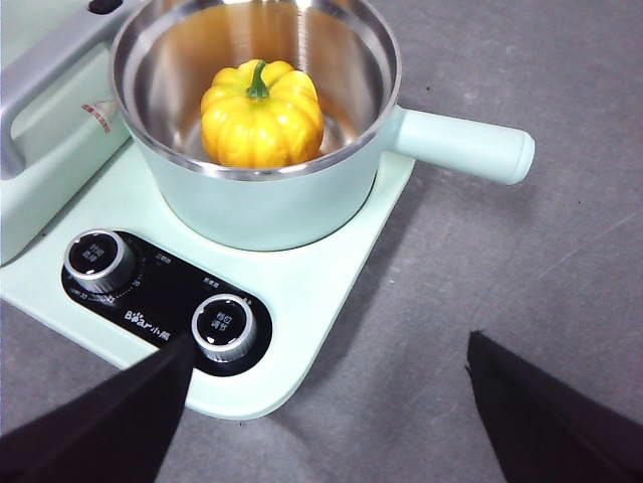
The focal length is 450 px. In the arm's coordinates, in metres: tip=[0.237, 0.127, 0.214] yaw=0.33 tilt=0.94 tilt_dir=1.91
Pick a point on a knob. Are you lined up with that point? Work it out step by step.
Knob: pixel (98, 261)
Going straight down, the gripper lands at: (331, 454)
Gap right in the picture ~ -0.134 m
Gap up in the picture ~ 0.088 m
Picture right, in the arm's axes = (cos(yaw), sin(yaw)) = (cos(0.33), sin(0.33)) = (0.946, 0.324)
Picture up, in the arm's axes = (-sin(yaw), cos(yaw)) = (-0.324, 0.946)
Move = gap right * picture right + gap up * picture up = -0.134 * (0.946, 0.324) + 0.088 * (-0.324, 0.946) = (-0.155, 0.040) m
New position = tip + move = (0.237, 0.127) + (-0.155, 0.040) = (0.082, 0.167) m
Length of the move = sqrt((-0.155)**2 + 0.040**2) = 0.160 m
Lined up (within 0.02 m)? 0.160 >= 0.02, so no
